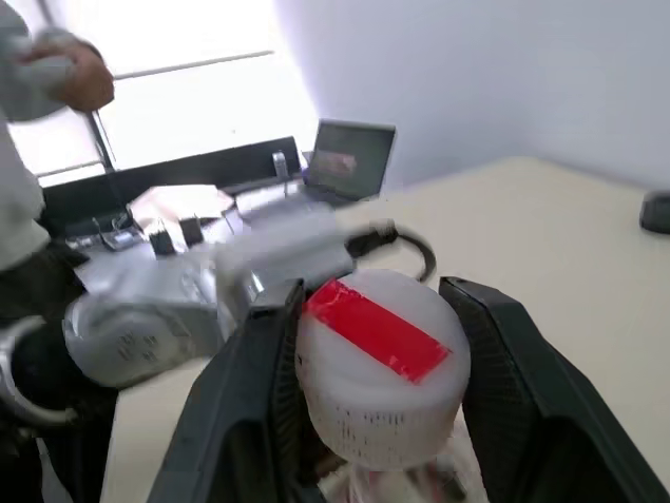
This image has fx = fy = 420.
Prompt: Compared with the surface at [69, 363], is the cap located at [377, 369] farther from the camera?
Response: no

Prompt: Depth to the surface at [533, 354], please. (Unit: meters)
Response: 0.065 m

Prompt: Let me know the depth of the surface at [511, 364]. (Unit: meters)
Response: 0.064 m

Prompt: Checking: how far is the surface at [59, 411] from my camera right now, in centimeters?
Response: 24.9 cm

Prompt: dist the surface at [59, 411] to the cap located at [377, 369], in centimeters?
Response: 25.9 cm

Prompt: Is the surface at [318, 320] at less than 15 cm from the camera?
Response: yes

